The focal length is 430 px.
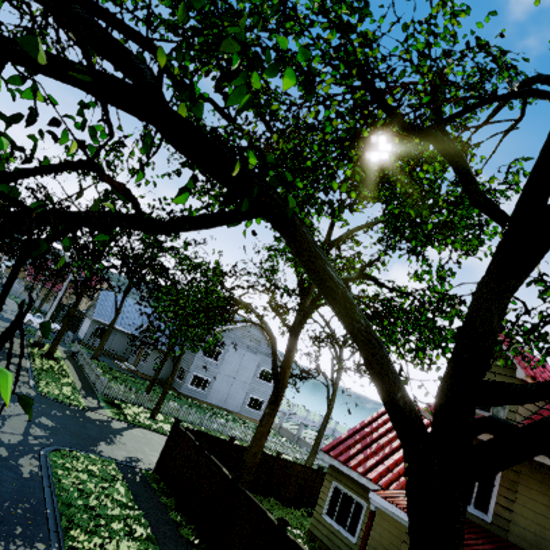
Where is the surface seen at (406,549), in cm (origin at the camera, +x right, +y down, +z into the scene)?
(405, 841, 1452)

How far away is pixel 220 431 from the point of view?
3355 cm

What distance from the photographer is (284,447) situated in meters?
36.6

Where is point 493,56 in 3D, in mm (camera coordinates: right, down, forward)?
(6089, -6136, 11594)

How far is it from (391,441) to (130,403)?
18.4 metres

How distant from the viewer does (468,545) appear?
453 inches

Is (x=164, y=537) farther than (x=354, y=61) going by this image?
Yes

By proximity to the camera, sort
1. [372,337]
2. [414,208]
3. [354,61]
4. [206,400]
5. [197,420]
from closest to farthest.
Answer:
[372,337], [354,61], [414,208], [197,420], [206,400]

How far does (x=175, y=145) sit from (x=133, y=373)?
44952 mm

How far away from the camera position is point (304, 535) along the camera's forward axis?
1923 centimetres

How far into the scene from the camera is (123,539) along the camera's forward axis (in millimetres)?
12465

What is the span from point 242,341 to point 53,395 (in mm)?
23245

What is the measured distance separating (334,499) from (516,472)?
26.4ft

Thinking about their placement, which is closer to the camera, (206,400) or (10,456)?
(10,456)

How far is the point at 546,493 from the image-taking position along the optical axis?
12143mm

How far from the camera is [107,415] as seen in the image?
994 inches

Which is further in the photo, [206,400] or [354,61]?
[206,400]

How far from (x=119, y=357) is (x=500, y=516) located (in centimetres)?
4539

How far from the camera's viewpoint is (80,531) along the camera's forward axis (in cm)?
1217

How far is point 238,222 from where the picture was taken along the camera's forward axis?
3440 millimetres

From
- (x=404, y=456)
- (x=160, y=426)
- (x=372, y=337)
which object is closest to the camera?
(x=372, y=337)

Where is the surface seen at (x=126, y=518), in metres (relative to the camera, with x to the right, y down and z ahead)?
(-4.60, 7.37, 14.06)

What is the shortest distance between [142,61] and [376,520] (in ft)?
58.3
